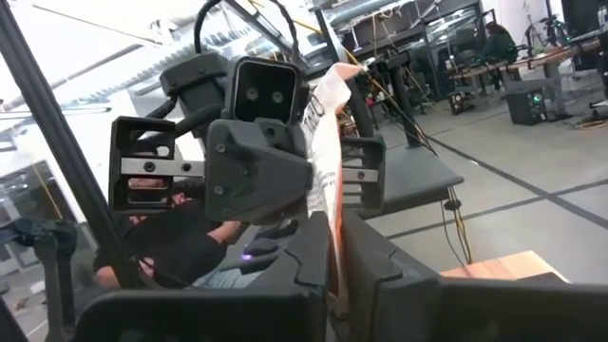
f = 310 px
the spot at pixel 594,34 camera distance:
3.494 m
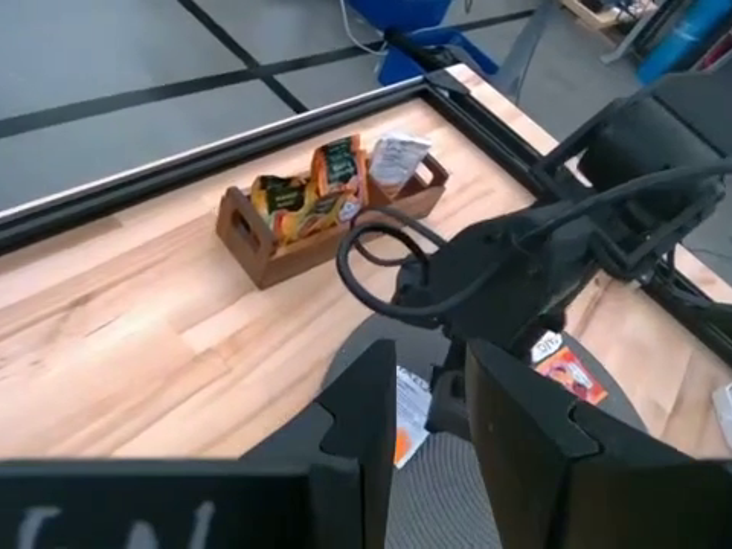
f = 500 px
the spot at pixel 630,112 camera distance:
0.262 m
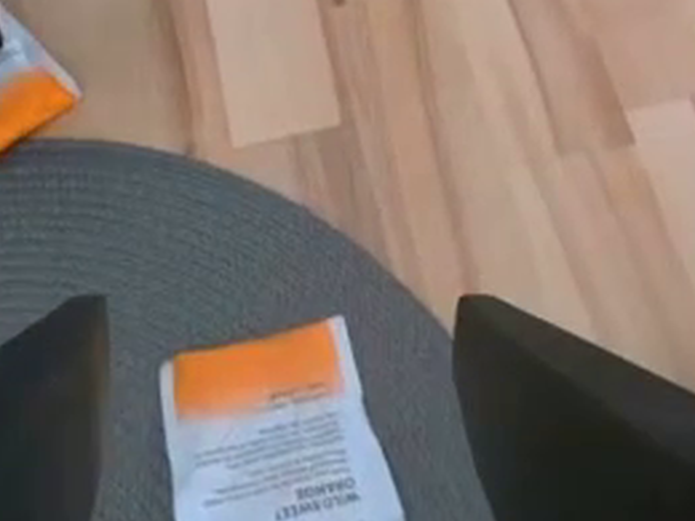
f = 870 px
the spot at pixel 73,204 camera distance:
0.311 m
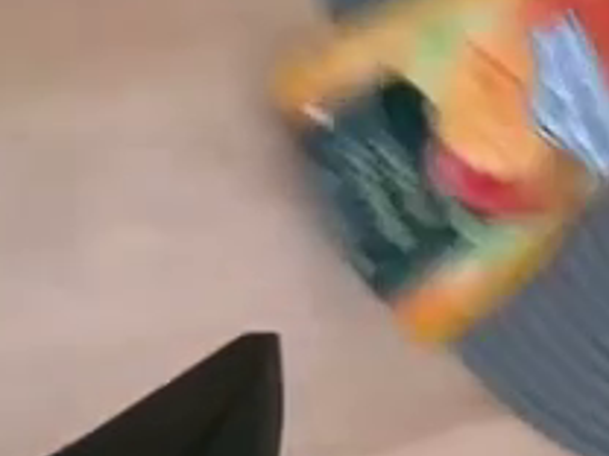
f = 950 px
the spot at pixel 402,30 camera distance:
0.186 m
